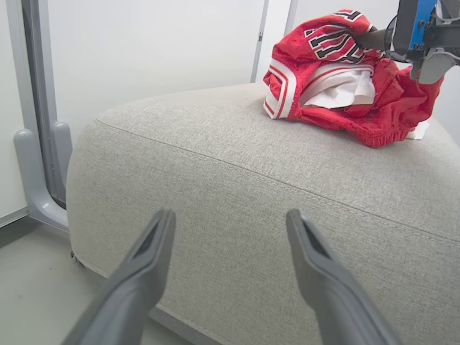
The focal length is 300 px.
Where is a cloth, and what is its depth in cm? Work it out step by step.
Location: (320, 56)
Endpoints: (273, 52), (434, 99)
Size in pixels = sqrt((434 - 273)^2 + (99 - 52)^2) = 168 px
Physical size ≈ 20.0 cm
Distance = focal length * physical size / size in pixels = 300 * 20.0 / 168 = 35.7 cm
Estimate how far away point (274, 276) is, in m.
0.29
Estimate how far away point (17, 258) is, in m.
0.59
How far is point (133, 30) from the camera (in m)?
0.71
